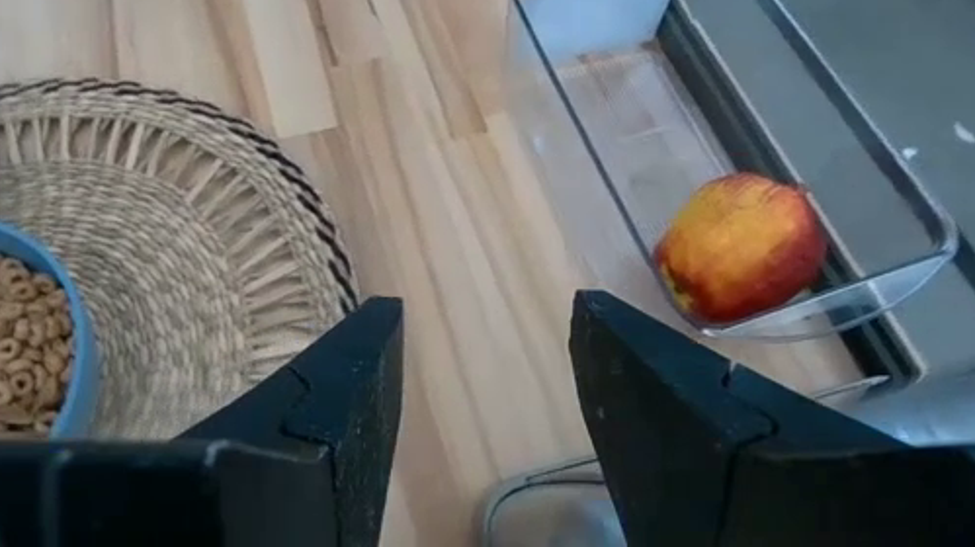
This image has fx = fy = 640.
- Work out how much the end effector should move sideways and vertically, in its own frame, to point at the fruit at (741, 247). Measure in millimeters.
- Go 148 mm right and 81 mm down.
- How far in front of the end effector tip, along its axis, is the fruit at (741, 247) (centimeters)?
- Around 20.3 cm to go.
